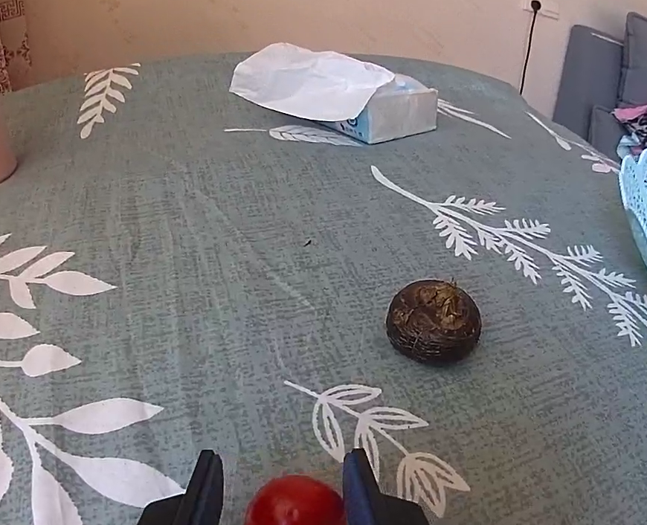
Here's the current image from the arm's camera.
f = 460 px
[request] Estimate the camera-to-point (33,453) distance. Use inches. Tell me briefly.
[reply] Looks like 5.1 in.
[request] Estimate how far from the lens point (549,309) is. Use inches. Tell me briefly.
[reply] 8.8 in or so.
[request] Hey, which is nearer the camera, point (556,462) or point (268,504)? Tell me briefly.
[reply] Looks like point (268,504).
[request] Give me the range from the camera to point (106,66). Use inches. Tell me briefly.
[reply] I'd estimate 40.7 in.
